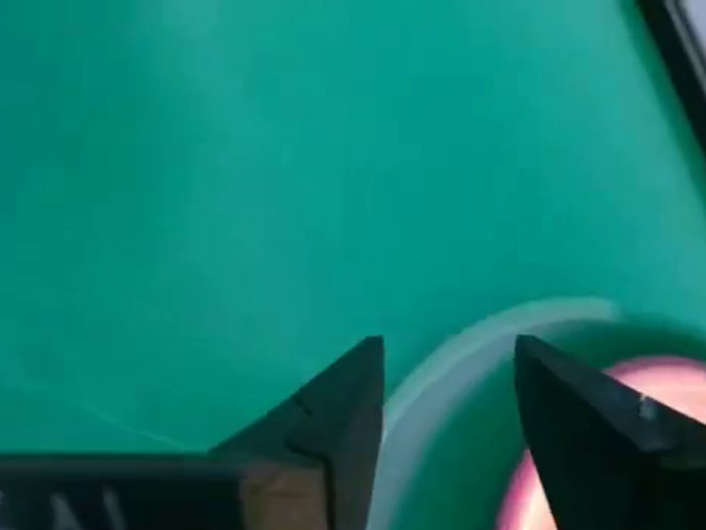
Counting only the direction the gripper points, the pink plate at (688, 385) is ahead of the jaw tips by 3.6 inches.
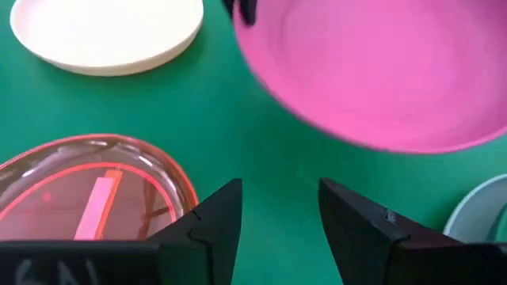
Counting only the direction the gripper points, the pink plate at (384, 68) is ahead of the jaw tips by 3.5 inches.
